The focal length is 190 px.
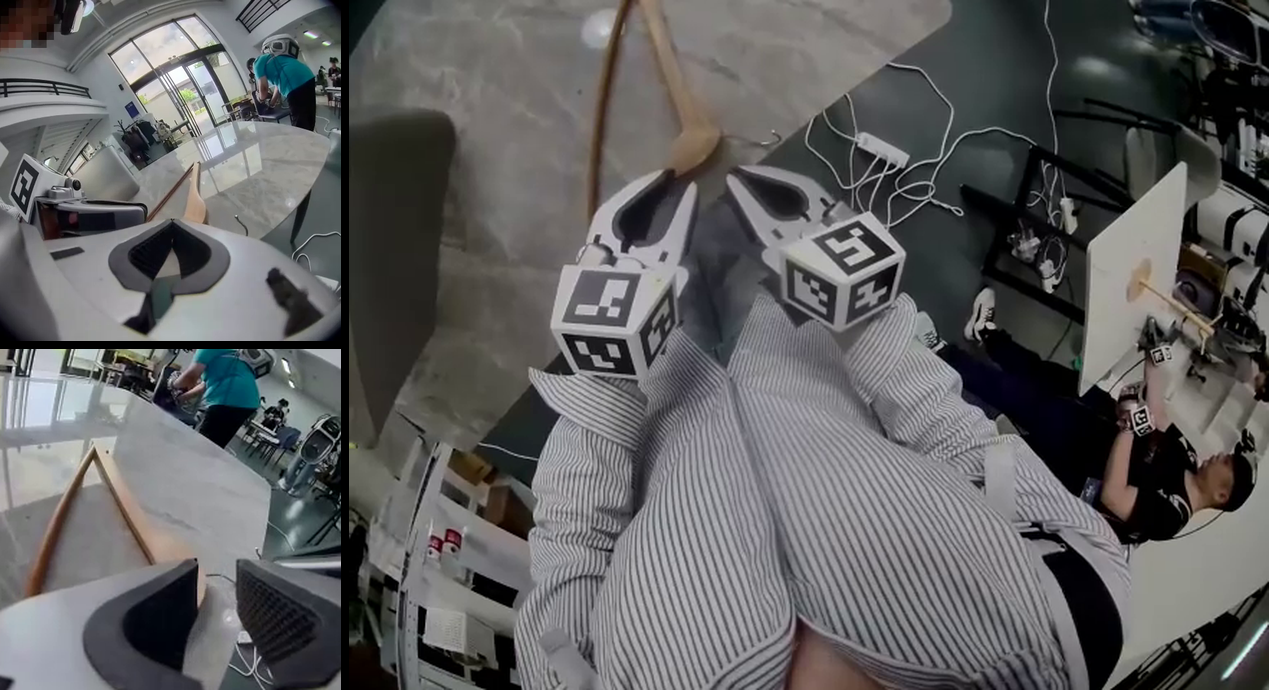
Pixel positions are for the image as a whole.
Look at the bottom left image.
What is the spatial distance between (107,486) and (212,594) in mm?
178

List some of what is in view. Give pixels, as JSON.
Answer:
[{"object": "teal shirt", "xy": [221, 386]}, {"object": "hanger", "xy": [123, 509]}]

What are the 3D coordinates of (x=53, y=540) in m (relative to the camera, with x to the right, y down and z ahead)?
(-0.108, 0.023, 0.182)

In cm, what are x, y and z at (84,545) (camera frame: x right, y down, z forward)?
(-8.1, 2.6, 19.1)

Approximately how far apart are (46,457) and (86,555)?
0.519 feet

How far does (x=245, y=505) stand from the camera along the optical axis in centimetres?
35.7

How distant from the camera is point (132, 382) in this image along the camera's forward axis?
2.505m

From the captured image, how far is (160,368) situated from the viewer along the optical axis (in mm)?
2430

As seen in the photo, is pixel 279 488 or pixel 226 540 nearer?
pixel 226 540

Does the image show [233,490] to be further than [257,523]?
Yes

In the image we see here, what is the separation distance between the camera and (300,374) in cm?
353.2

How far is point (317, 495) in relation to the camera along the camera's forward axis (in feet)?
9.863

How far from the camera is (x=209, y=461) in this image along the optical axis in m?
0.444

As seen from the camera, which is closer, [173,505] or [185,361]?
[173,505]

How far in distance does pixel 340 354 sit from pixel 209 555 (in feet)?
15.127

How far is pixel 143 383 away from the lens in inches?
99.00

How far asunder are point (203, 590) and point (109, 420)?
384mm

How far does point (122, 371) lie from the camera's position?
8.241 ft
